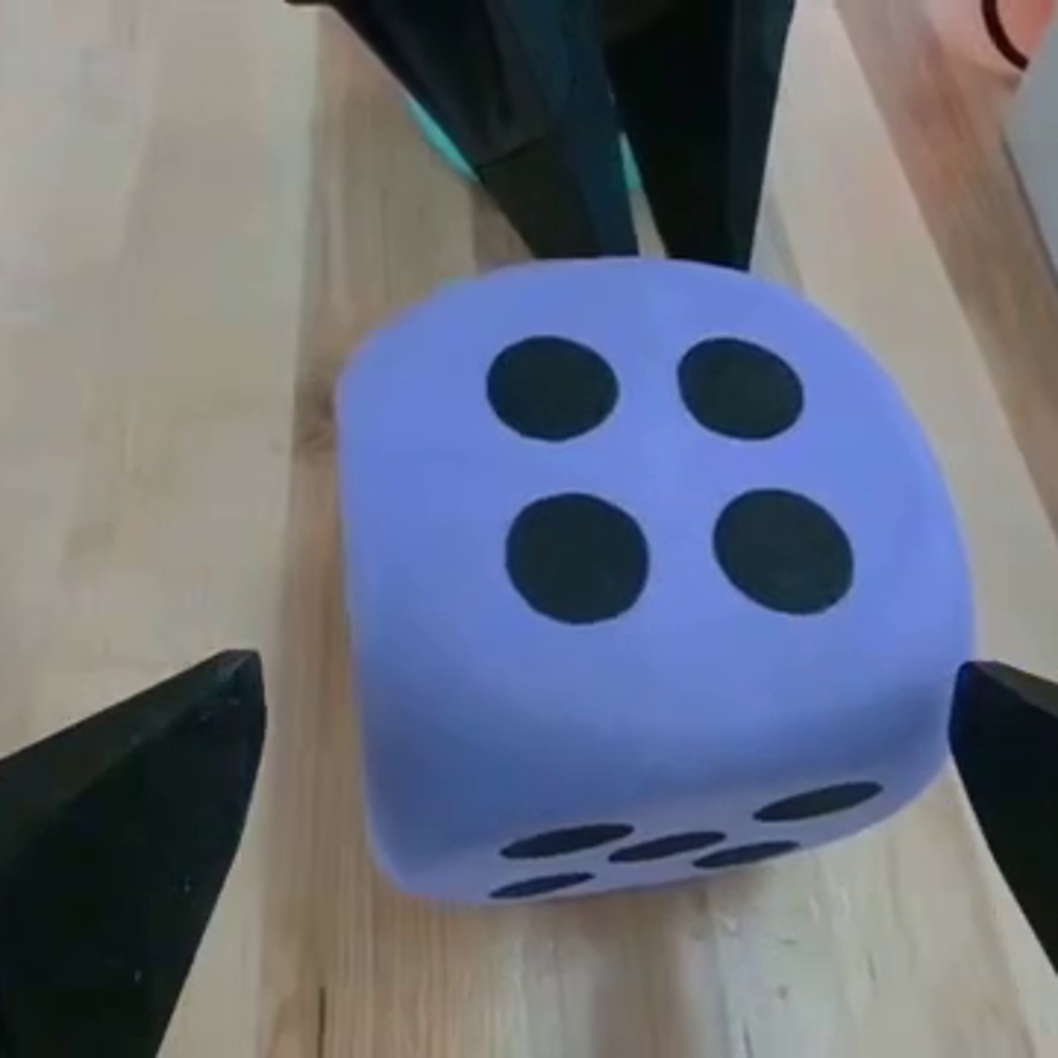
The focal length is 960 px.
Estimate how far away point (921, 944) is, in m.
0.172
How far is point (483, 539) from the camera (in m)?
0.112
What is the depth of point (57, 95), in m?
0.263
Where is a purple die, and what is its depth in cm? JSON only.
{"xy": [656, 559], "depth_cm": 11.3}
